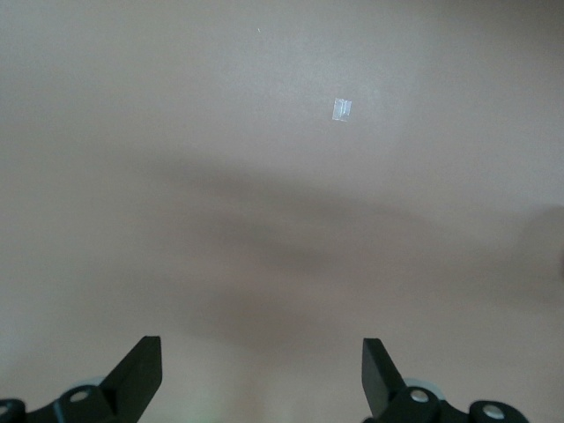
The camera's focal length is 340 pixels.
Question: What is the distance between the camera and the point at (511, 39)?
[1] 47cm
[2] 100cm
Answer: [1] 47cm

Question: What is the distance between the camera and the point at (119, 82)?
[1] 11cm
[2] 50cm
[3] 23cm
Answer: [2] 50cm

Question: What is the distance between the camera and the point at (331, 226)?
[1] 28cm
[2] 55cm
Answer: [2] 55cm

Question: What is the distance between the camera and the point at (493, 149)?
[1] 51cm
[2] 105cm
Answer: [1] 51cm

